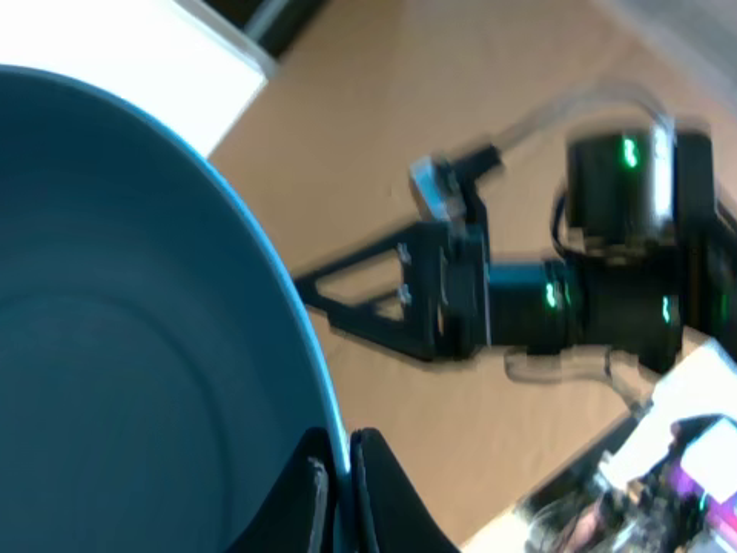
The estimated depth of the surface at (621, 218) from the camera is 27cm.
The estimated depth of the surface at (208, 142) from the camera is 85cm.
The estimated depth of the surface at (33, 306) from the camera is 15cm.
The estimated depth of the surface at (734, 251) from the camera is 27cm.
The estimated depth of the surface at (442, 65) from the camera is 79cm.
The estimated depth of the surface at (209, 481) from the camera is 13cm.
